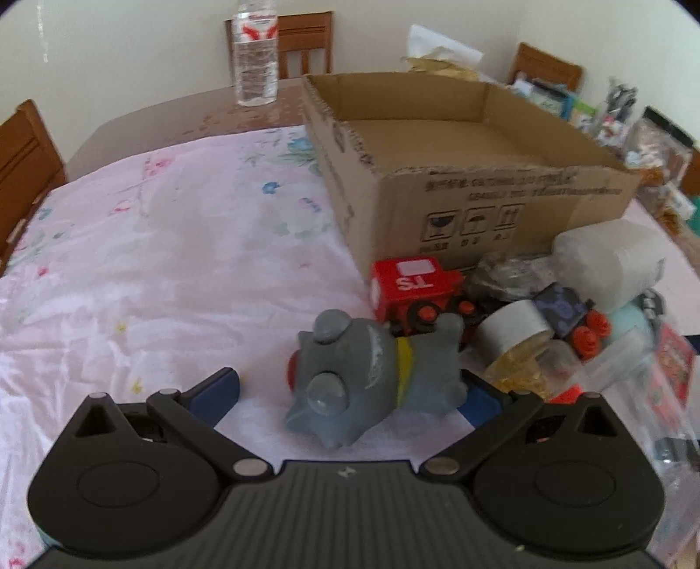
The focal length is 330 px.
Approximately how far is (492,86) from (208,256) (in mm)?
393

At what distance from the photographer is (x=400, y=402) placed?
122mm

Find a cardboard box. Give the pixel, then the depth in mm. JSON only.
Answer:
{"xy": [460, 175], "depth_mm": 138}

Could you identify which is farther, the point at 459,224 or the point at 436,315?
the point at 459,224

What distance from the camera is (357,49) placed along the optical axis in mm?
1019

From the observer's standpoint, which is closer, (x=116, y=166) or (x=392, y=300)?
(x=392, y=300)

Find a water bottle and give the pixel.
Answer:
(255, 53)

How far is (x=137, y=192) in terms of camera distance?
0.251 metres

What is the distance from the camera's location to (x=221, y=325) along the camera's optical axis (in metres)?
0.166

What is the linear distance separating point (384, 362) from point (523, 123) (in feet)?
1.153

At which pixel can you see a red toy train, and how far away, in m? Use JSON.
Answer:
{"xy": [414, 291], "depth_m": 0.153}

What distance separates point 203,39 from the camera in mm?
816

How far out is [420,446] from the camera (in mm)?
132

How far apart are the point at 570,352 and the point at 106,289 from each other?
0.894ft

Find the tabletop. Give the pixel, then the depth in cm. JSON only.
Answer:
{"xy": [153, 272], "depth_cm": 18.7}

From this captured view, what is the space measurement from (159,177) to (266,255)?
0.171 metres

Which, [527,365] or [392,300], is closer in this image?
[527,365]

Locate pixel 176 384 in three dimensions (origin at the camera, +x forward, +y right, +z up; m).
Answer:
(0.143, -0.085, -0.045)

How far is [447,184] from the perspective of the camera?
0.141 metres

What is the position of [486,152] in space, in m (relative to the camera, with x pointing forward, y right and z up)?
(0.298, 0.148, 0.149)

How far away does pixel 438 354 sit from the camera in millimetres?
122
